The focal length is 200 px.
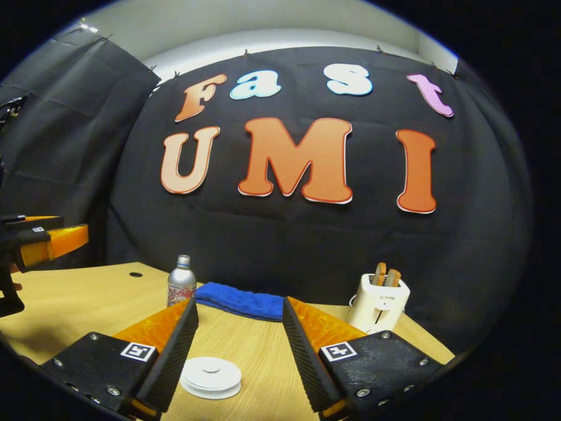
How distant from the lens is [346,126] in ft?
1.90

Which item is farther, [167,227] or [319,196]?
[167,227]

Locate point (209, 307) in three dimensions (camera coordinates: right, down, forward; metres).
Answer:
(-0.197, 0.330, 0.488)

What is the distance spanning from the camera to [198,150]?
74.0 cm

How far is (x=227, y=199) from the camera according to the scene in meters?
0.69

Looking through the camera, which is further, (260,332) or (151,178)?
(151,178)

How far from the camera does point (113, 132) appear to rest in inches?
28.03

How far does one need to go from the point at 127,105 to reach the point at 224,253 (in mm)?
1157

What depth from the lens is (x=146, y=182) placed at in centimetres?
80.6

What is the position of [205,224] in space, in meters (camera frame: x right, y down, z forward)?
(-0.283, 0.060, 0.699)

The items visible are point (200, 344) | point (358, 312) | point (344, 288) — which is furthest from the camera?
point (344, 288)

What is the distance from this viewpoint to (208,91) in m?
0.79

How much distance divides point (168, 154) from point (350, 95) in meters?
0.85

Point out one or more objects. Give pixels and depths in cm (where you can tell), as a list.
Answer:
- aluminium water bottle (180, 288)
- white disc-shaped teacup lid (211, 376)
- glossy cream toaster (377, 302): 34.4 cm
- wooden table (102, 296): 33.2 cm
- plush blue towel (240, 300): 52.7 cm

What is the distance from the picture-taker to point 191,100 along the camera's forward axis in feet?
2.65

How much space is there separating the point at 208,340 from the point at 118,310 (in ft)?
0.84

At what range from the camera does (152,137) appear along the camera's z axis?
843mm

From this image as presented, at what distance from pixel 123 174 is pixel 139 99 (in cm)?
60.5
